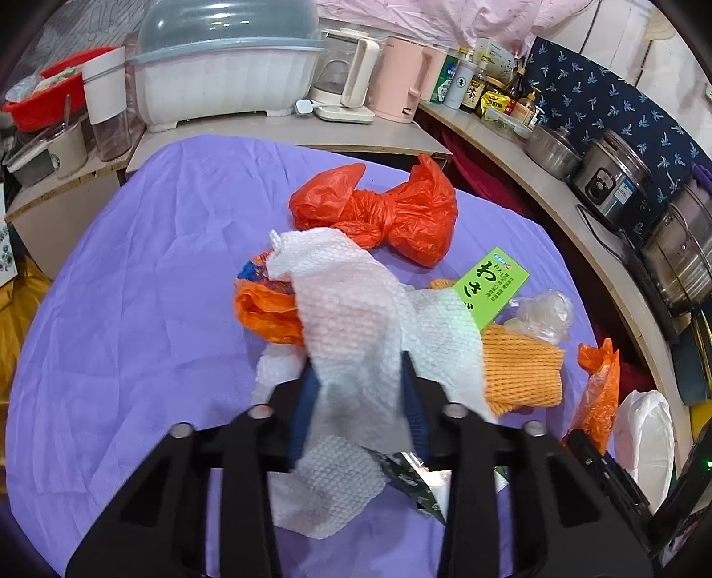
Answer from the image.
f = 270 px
Of the bright green box near (494, 285) and the green-printed carton near (418, 480), which is a longer way from the camera?
a) the green-printed carton b) the bright green box
b) the bright green box
Check whether the distance from the camera to the pink kettle near (398, 80) is below 80 cm.
a) No b) Yes
b) Yes
Estimate the distance between the camera and the white textured paper towel near (351, 320).
a) 10.8 cm b) 7.0 cm
a) 10.8 cm
What's the distance to the white dish rack near (222, 85) from the camera position?
a) 35.9 cm b) 52.0 cm c) 75.3 cm d) 24.7 cm
a) 35.9 cm
Okay, the crumpled orange bag near (267, 307) versus the knotted red-orange plastic bag near (378, 214): which one's closer to the camera?
a) the crumpled orange bag b) the knotted red-orange plastic bag
a) the crumpled orange bag
What distance separates the green-printed carton near (418, 480) from the crumpled orange bag near (267, 307)?
a) 20.8 cm b) 11.0 cm
b) 11.0 cm
How far is the bright green box near (494, 285) away from the purple cloth near (133, 276)?
a) 51.0 cm b) 29.4 cm
b) 29.4 cm
Distance of the pink kettle near (398, 80) relative to pixel (414, 520)?
a) 53.1 cm b) 79.7 cm c) 35.3 cm d) 23.5 cm
b) 79.7 cm
